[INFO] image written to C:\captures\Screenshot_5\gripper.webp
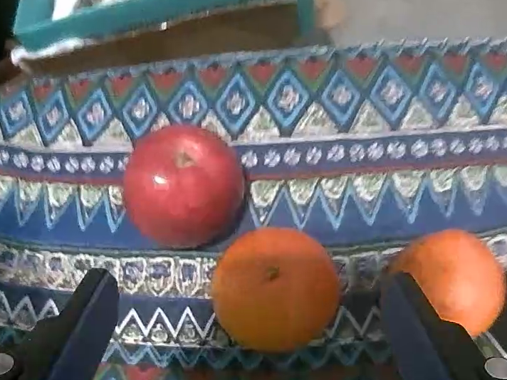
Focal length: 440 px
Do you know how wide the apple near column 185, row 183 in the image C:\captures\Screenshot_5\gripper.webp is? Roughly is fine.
About 7cm.
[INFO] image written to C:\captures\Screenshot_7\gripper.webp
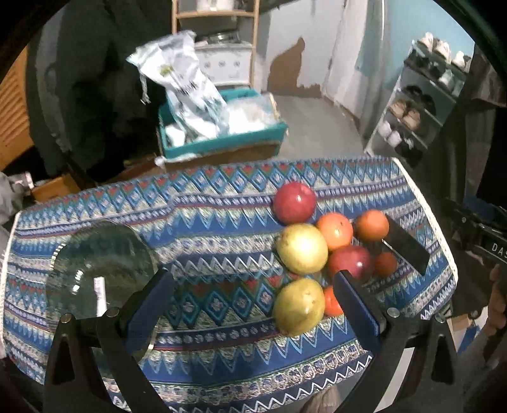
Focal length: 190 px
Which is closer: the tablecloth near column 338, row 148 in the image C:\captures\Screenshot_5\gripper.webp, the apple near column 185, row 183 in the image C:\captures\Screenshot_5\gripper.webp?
The apple.
